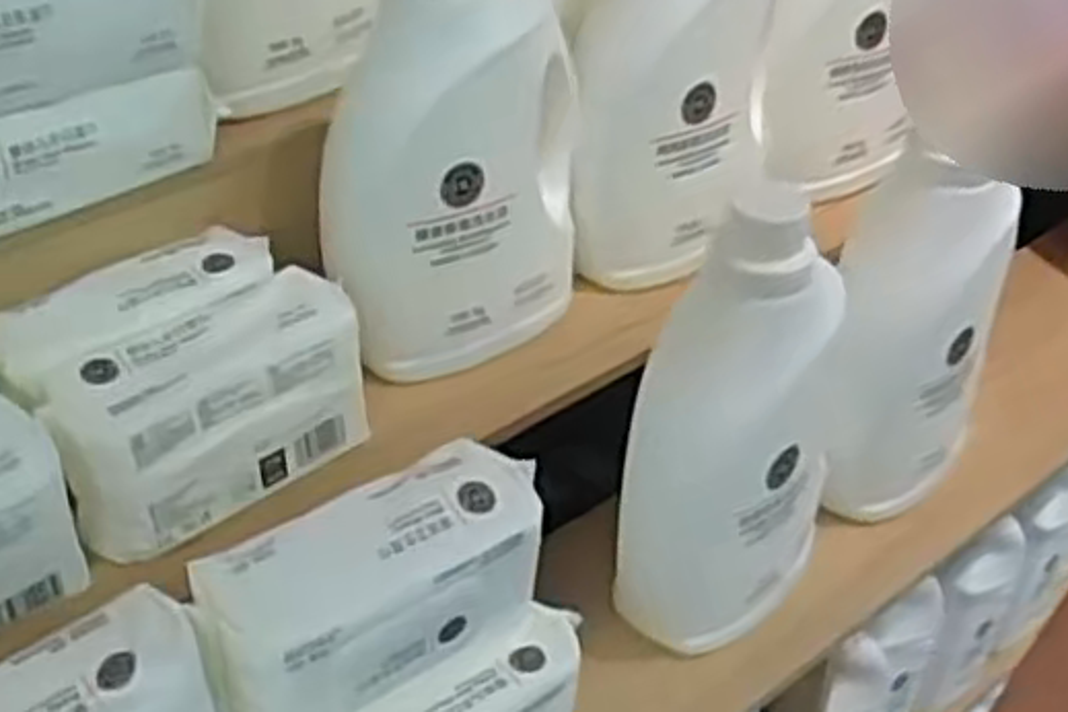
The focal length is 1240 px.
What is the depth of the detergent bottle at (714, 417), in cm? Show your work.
Opposite edges: (767, 180), (697, 654)
Real span ≈ 29.5 cm
Apparent span = √((767 - 697)² + (654 - 180)²) = 479 px
Depth = focal length × real span / apparent span = 1240 × 29.5 / 479 = 76.4 cm
